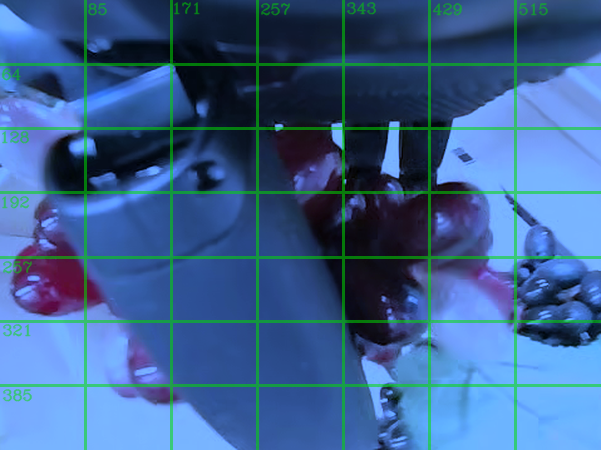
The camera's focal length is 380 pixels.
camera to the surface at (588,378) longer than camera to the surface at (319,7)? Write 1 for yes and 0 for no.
1
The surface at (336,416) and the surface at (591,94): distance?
About 23.9 centimeters, straight-line.
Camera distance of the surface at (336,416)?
Looks like 7.5 centimeters.
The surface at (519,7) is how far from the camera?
The depth is 4.6 centimeters.
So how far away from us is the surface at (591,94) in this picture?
21.1 centimeters from the camera.
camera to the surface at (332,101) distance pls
Its depth is about 6.4 centimeters.
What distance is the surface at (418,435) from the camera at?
Estimated at 15.0 centimeters.
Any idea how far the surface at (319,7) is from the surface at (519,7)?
About 2.5 centimeters.
